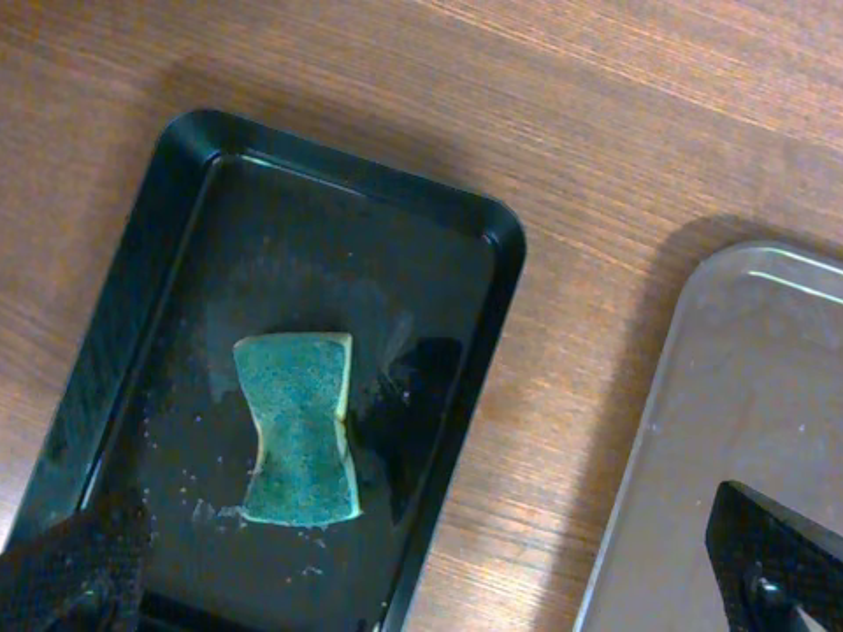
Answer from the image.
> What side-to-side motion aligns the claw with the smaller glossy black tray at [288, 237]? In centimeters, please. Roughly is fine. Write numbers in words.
left: eight centimetres
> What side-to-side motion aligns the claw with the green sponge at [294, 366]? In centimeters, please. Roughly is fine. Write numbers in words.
left: seven centimetres
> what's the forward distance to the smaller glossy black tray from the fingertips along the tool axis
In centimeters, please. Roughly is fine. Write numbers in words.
twenty-three centimetres
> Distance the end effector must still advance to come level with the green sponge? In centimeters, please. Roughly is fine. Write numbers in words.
seventeen centimetres
